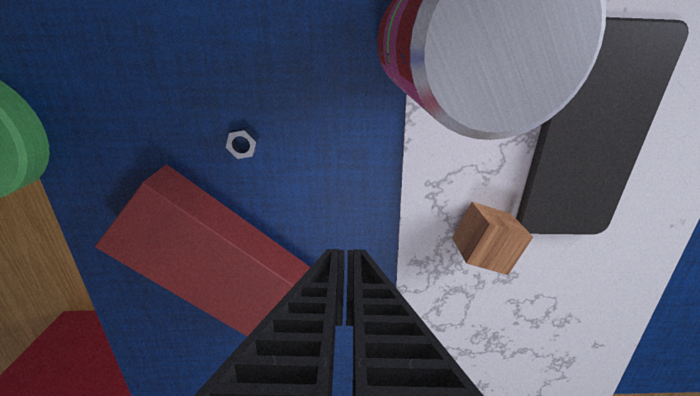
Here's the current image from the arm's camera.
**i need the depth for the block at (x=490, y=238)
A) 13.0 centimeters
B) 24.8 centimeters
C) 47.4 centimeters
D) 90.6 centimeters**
B)

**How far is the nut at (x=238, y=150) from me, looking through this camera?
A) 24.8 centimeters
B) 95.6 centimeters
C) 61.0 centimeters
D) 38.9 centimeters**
A)

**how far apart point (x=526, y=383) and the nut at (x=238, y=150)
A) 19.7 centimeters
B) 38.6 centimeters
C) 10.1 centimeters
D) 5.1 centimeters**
B)

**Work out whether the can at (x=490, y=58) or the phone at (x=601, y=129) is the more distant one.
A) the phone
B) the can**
A)

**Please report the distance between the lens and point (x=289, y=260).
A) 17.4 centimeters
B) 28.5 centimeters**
B)

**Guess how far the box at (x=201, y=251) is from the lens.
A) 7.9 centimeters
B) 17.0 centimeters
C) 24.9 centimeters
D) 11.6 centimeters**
C)

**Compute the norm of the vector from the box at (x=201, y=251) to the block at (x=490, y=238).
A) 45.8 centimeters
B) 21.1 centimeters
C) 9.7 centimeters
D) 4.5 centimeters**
B)

